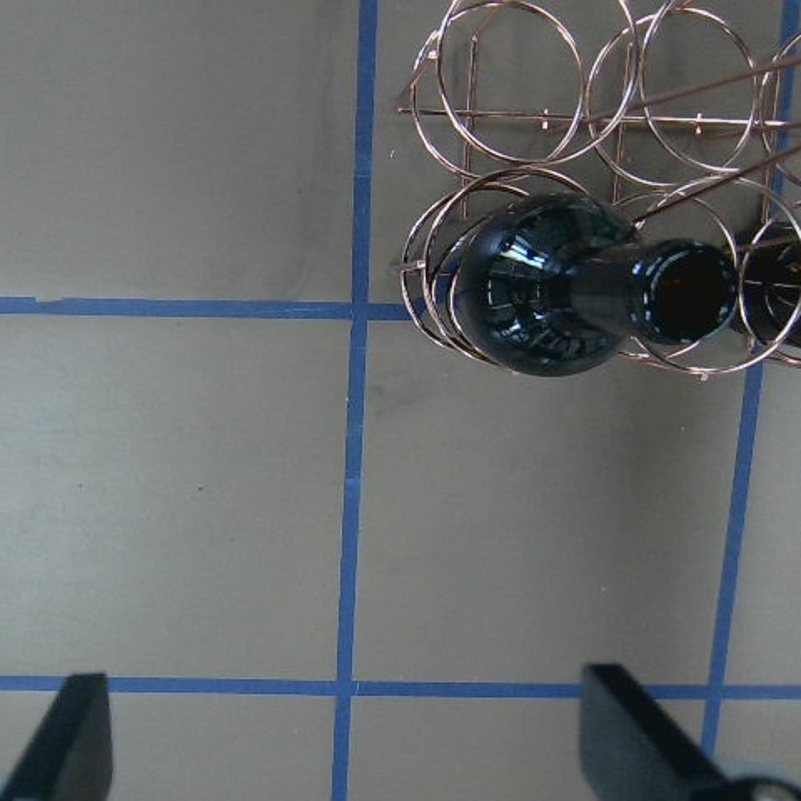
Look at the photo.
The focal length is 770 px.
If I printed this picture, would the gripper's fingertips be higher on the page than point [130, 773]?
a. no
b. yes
b

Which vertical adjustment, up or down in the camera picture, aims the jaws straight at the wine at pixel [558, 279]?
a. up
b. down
a

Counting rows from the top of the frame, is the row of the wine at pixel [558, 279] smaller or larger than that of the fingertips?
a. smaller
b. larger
a

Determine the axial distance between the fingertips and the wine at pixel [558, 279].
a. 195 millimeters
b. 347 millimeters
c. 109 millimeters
c

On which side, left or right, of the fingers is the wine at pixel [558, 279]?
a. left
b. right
b

